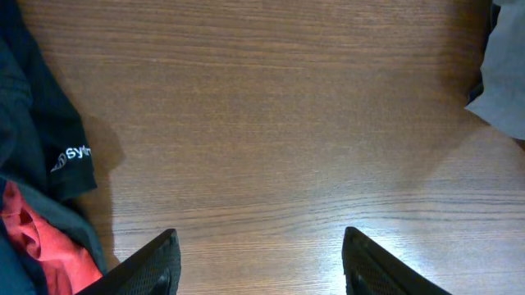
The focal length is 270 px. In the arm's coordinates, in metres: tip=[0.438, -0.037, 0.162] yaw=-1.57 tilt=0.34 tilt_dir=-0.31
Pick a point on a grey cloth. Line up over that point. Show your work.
Grey cloth: at (498, 106)
Going straight down, the gripper lands at: (244, 159)
Gap right in the image ~ 0.253 m
Gap up in the image ~ 0.054 m
Image right, in the arm's axes = (cos(yaw), sin(yaw)) = (cos(-1.57), sin(-1.57)) = (0.001, -1.000)
Image up, in the arm's axes = (-sin(yaw), cos(yaw)) = (1.000, 0.001)
Move = gap right * image right + gap up * image up = 0.253 * (0.001, -1.000) + 0.054 * (1.000, 0.001) = (0.054, -0.253) m
Target = tip + move = (0.438, -0.037) + (0.054, -0.253) = (0.492, -0.290) m
Distance to move = sqrt(0.054**2 + (-0.253)**2) = 0.259 m
Lined up before moving (within 0.02 m)? 0.259 >= 0.02, so no
